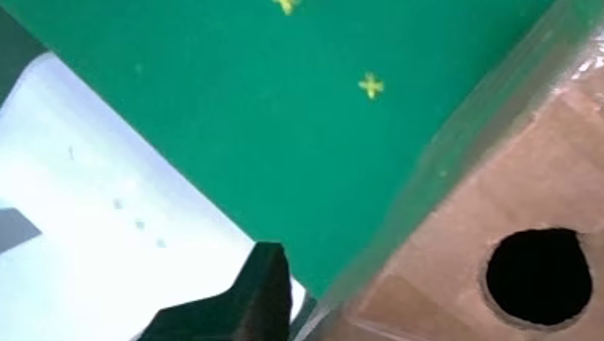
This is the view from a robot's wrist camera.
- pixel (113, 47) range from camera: 16.8in
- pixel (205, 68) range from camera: 15.9in
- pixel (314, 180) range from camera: 15.6in
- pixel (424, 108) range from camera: 13.9in
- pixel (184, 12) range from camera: 15.7in
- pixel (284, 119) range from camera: 15.5in
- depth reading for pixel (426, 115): 13.9in
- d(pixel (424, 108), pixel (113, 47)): 7.2in
